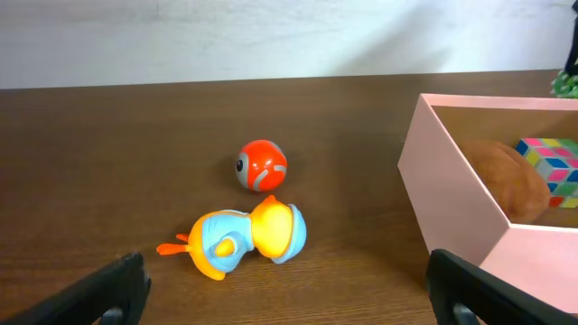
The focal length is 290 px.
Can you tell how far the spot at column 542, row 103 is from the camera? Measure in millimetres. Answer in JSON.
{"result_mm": 317}
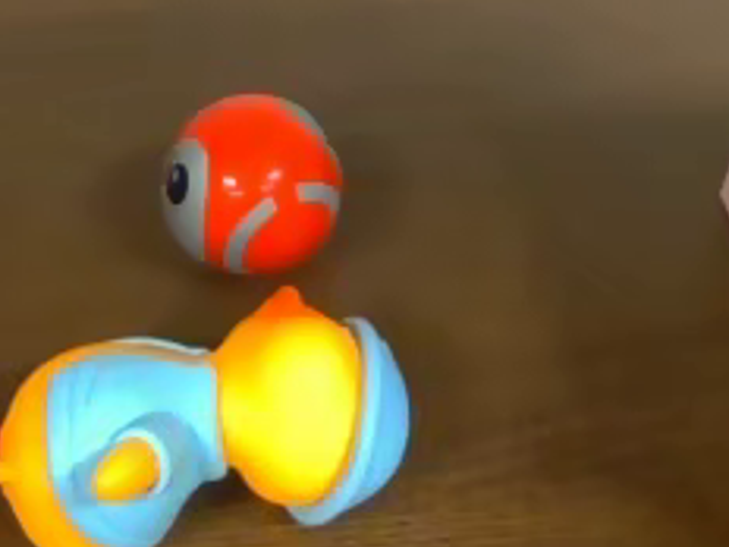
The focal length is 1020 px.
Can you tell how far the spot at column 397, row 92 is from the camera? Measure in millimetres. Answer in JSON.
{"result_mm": 427}
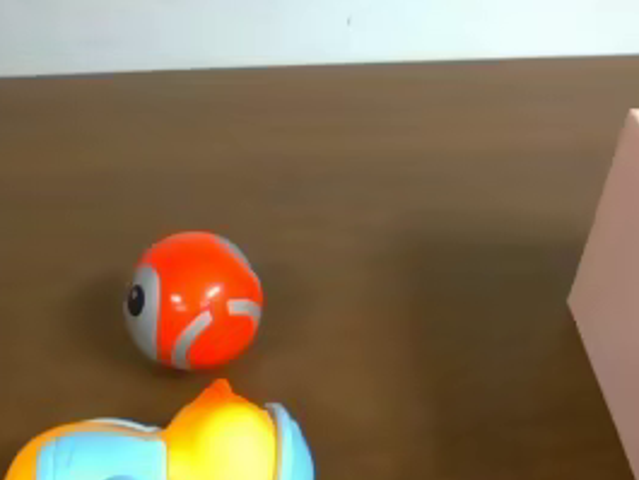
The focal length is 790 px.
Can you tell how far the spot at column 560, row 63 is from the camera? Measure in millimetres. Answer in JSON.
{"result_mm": 644}
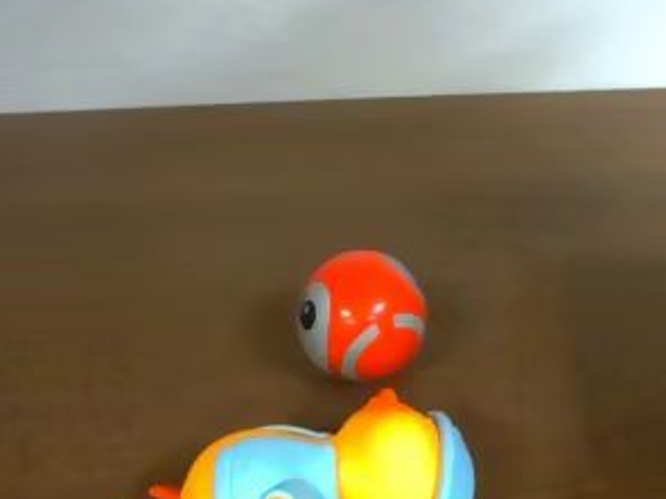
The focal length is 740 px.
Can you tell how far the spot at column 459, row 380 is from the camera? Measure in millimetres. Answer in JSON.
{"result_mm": 337}
